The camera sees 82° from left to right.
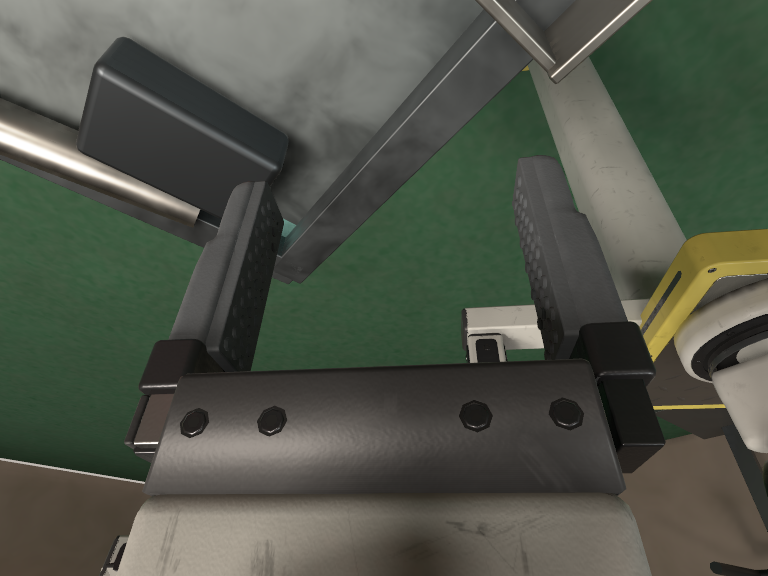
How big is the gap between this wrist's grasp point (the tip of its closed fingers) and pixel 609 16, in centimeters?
20.2

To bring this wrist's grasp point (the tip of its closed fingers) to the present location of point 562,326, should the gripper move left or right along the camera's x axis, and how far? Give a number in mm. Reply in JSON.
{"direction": "right", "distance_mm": 32}

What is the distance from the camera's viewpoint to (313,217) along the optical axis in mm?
430

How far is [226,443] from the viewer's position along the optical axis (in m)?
0.07

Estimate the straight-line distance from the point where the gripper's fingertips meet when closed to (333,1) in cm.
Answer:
24.4

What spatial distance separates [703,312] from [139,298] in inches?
90.46

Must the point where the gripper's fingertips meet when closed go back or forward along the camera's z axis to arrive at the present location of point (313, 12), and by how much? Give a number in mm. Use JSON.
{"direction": "forward", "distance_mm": 179}

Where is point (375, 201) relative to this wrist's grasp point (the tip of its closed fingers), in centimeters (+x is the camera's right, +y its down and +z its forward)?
(-1.0, -5.1, 27.6)

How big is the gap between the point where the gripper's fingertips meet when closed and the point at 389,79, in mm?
254

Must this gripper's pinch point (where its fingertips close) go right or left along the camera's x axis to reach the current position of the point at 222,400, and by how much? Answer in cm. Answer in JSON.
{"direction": "left", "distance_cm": 2.9}

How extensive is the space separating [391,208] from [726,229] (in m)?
1.28

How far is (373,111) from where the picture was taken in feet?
1.20

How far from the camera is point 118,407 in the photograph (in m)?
3.27

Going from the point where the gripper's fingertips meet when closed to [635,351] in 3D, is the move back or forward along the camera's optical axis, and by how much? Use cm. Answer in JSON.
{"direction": "back", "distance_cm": 5.0}

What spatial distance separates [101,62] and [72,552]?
5941 mm

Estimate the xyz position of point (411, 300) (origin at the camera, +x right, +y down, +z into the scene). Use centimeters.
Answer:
(13.1, 5.9, 209.0)

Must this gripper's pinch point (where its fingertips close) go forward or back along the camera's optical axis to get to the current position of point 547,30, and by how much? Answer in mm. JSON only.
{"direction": "forward", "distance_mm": 154}

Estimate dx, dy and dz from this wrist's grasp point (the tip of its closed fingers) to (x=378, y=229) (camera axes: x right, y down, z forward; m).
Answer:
(-0.024, -0.200, 1.588)

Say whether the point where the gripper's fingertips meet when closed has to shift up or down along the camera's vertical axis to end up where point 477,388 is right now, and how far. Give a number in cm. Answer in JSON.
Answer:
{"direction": "down", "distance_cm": 4.3}

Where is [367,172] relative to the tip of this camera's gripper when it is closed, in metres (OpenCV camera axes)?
(-0.016, -0.071, 0.250)
